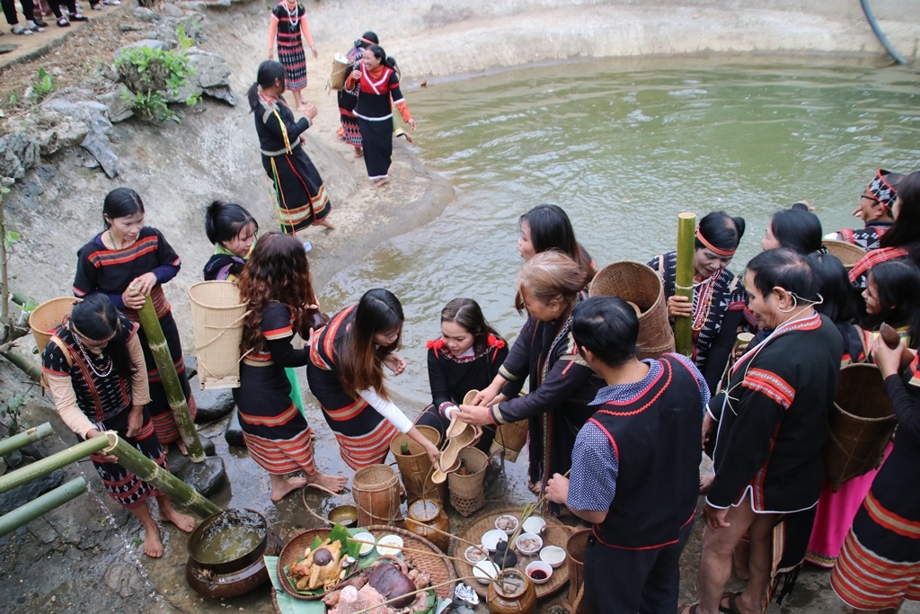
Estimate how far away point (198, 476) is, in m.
4.379
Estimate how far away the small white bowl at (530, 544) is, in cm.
363.3
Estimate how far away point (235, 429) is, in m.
4.809
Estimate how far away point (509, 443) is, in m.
4.195
